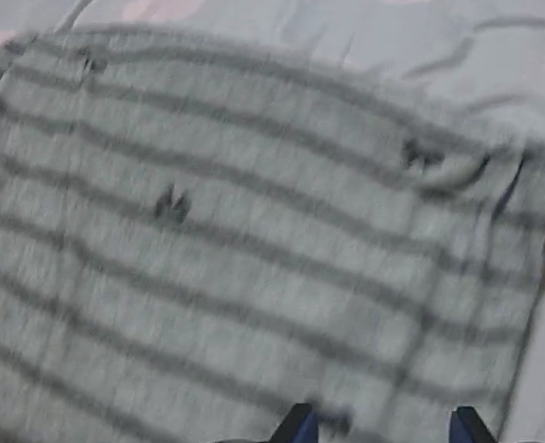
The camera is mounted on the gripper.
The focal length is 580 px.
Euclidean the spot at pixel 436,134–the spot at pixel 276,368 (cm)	11
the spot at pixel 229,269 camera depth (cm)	21
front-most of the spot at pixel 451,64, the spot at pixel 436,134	spot at pixel 436,134
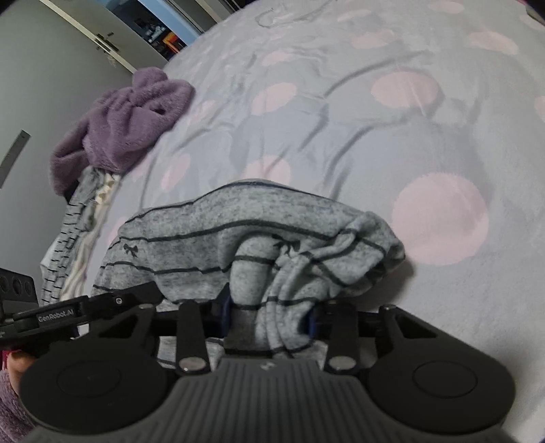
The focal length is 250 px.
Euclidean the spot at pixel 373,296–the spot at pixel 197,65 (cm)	84
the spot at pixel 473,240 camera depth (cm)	12
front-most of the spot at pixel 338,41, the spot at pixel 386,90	spot at pixel 386,90
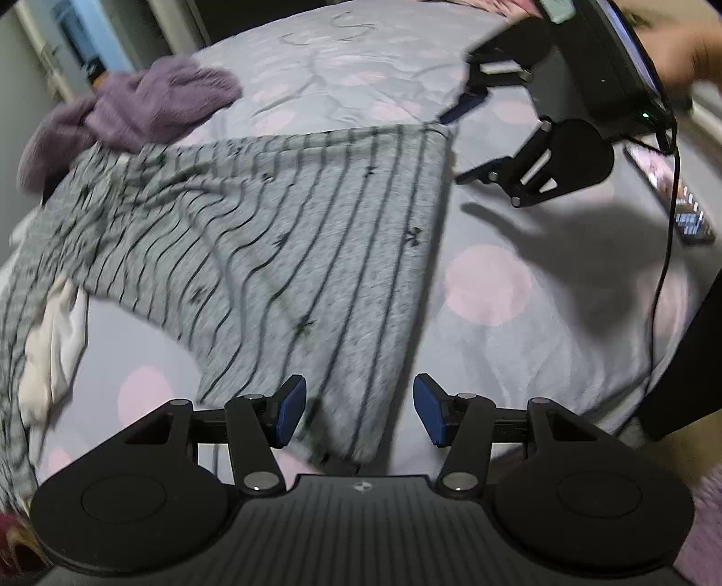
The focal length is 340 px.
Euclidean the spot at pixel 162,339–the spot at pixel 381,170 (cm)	26
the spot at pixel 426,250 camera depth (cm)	26
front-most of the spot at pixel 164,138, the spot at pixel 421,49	spot at pixel 164,138
